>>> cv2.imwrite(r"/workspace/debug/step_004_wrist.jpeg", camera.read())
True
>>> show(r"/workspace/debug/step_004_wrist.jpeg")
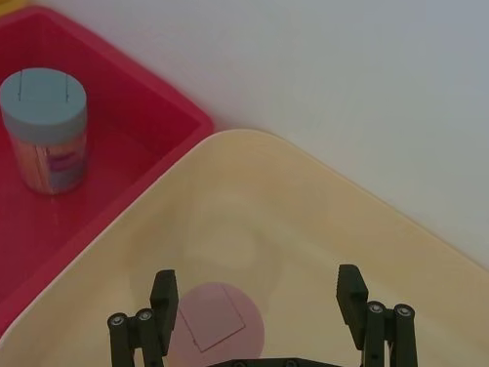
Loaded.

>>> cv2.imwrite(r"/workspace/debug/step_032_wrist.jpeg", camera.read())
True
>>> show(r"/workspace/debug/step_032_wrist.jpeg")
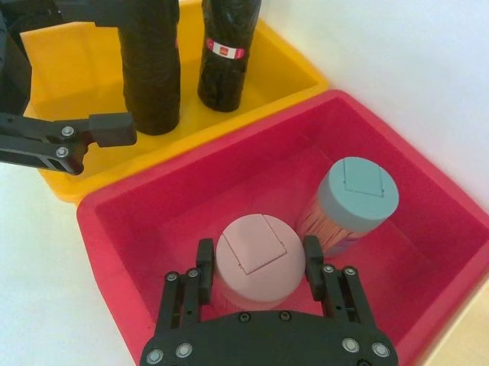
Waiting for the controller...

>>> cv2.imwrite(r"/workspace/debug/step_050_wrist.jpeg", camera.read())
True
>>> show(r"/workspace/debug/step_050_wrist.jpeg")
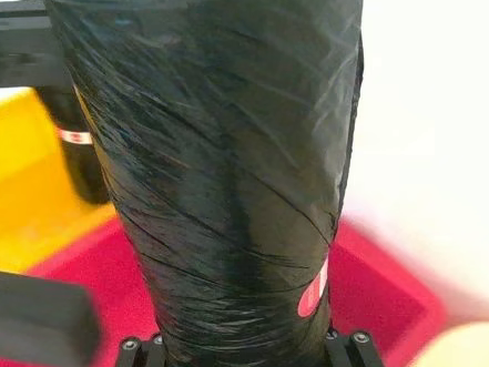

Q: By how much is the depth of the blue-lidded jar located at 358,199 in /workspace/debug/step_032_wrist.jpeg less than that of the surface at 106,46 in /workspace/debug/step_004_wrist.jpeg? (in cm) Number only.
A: 10.5
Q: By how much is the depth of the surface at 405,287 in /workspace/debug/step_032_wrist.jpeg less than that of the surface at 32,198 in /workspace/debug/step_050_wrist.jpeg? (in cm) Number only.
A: 12.1
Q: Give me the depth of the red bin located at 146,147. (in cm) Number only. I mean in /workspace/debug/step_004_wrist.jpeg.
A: 32.4
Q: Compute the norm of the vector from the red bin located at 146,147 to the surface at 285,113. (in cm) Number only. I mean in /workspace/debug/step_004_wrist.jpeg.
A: 12.4
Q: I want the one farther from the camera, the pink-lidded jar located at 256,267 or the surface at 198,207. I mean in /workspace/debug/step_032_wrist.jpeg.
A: surface at 198,207
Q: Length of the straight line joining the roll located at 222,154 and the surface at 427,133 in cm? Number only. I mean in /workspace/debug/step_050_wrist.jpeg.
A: 16.3
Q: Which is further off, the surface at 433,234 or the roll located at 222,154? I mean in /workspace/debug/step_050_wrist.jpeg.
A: surface at 433,234
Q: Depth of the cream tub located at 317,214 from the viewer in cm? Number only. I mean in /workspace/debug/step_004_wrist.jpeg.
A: 30.2
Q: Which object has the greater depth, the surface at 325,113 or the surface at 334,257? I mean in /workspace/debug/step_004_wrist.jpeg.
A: surface at 334,257
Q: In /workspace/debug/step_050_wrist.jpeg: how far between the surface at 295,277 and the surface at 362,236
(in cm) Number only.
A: 18.4
